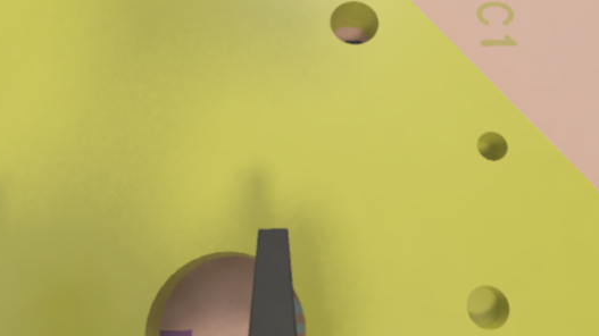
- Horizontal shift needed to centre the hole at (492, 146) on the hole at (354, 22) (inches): 2
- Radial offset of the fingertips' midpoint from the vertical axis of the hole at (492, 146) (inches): 4
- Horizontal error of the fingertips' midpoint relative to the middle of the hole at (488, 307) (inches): 3
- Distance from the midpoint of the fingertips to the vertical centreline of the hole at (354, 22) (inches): 3
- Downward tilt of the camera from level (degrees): 75
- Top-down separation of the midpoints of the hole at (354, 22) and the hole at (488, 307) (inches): 3
